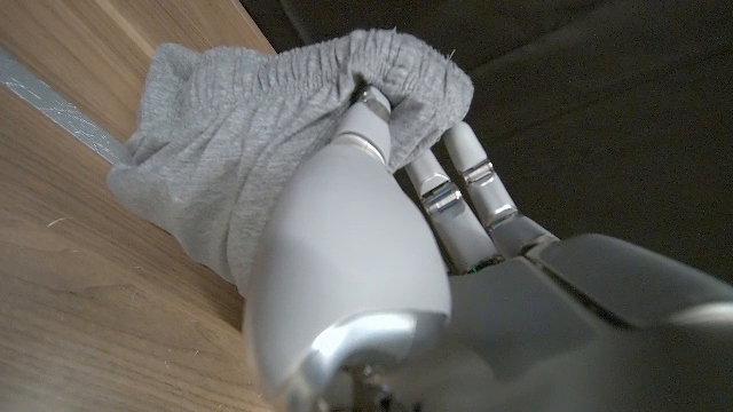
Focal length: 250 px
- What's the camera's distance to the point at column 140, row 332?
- approx. 20.7 cm
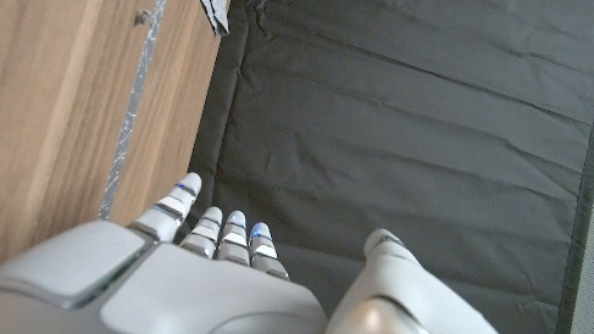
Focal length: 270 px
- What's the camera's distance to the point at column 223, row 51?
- approx. 52.7 cm
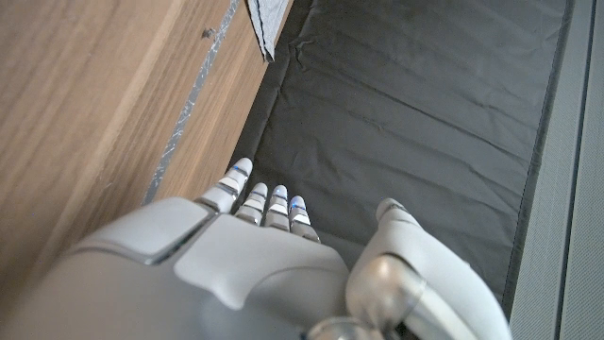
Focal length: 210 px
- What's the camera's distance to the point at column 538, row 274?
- approx. 56.1 cm
